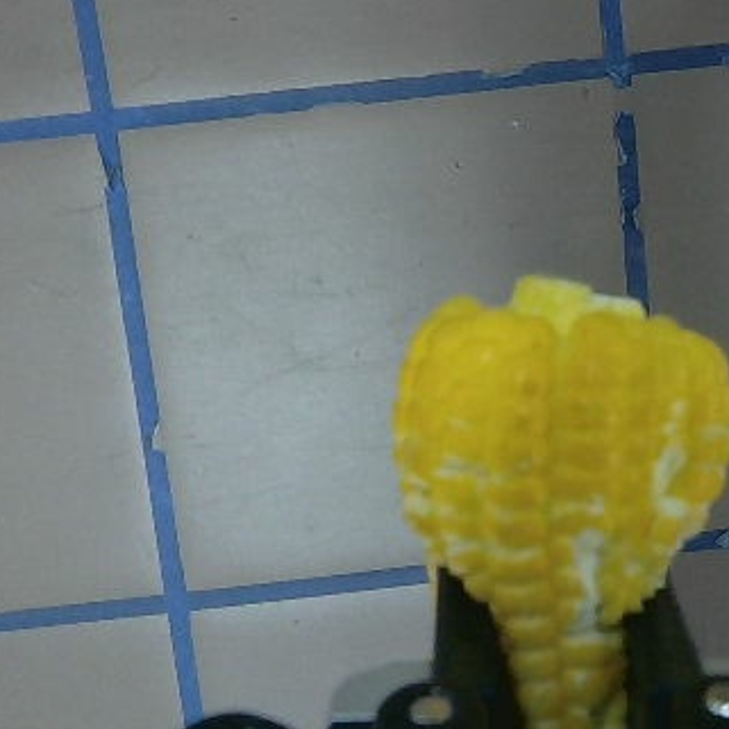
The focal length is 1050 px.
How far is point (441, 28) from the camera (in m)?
0.484
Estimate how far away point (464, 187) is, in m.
0.496
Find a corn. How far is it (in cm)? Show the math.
Pixel: (562, 419)
Opposite edges: (400, 480), (667, 569)
Size in the image = sqrt((667 - 400)^2 + (569 - 480)^2) = 281 px
Actual size ≈ 4.0 cm
Depth = focal length * actual size / size in the image = 1050 * 4.0 / 281 = 14.9 cm
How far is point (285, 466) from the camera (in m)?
0.512
